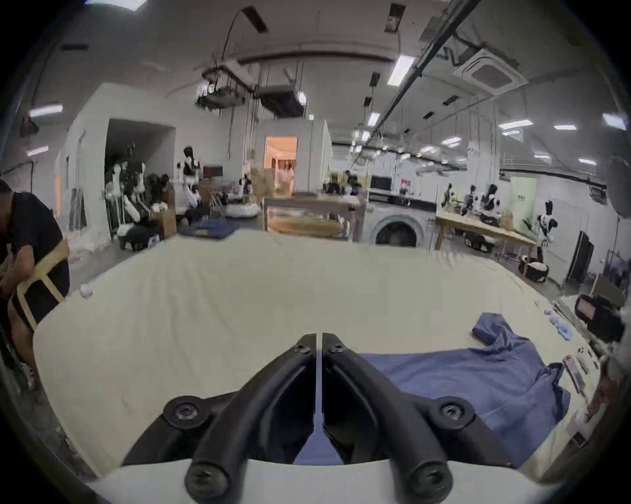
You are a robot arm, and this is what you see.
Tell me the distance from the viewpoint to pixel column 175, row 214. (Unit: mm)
about 2441 mm
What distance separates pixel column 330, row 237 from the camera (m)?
about 1.59 m
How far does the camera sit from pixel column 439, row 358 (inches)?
about 11 in
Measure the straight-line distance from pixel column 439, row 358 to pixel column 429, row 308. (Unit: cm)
about 19 cm
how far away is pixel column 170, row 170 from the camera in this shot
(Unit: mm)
about 3371 mm
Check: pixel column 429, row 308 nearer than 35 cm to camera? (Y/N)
N
